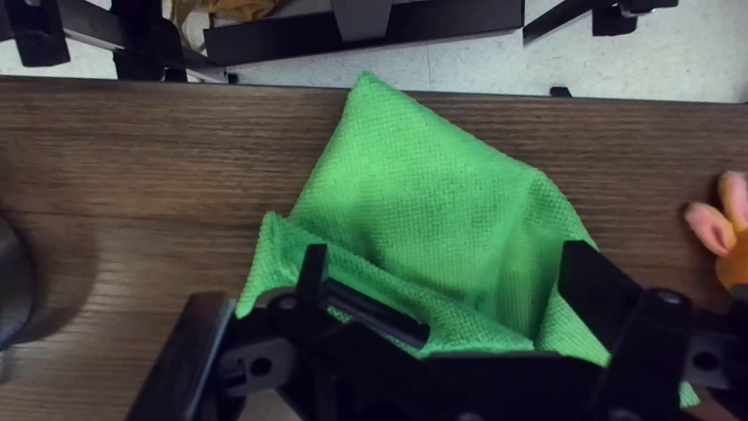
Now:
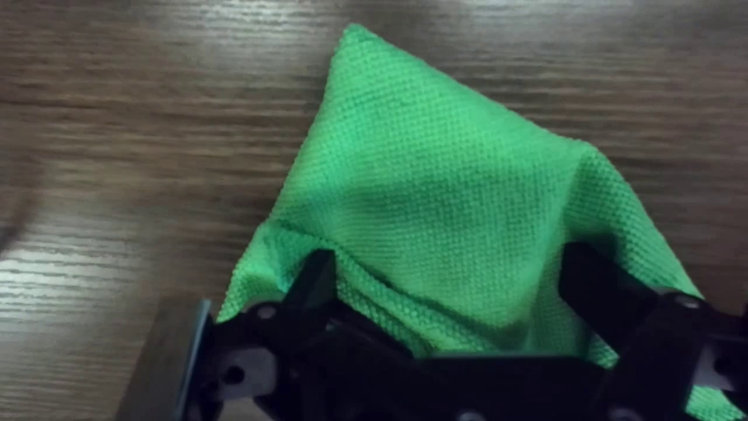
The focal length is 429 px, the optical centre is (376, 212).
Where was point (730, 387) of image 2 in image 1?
on the gripper
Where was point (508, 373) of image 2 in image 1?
on the gripper
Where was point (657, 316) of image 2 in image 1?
on the gripper
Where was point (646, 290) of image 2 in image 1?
on the gripper
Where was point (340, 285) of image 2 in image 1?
hidden
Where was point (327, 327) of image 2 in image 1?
on the gripper
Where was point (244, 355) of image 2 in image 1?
on the gripper
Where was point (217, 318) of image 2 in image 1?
on the gripper
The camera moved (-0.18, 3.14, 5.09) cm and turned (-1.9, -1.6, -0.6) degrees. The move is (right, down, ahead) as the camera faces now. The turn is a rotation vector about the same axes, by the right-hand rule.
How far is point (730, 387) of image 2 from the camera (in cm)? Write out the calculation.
In image 1: it moves with the camera, so can't triangulate
Depth ≈ 11.2 cm
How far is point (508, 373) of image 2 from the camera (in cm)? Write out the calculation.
In image 1: it moves with the camera, so can't triangulate
Depth ≈ 9.1 cm
